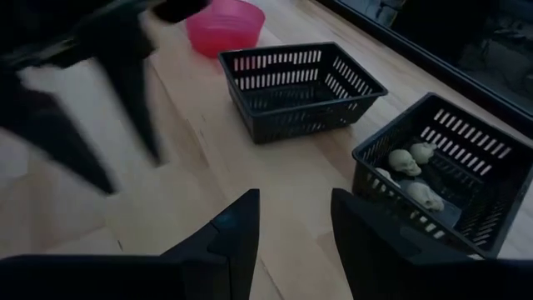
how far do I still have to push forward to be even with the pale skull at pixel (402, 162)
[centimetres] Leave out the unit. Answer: 14.9
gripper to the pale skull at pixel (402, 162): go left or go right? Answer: right
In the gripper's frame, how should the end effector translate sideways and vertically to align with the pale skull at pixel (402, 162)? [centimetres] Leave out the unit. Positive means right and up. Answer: (12.0, -4.9)
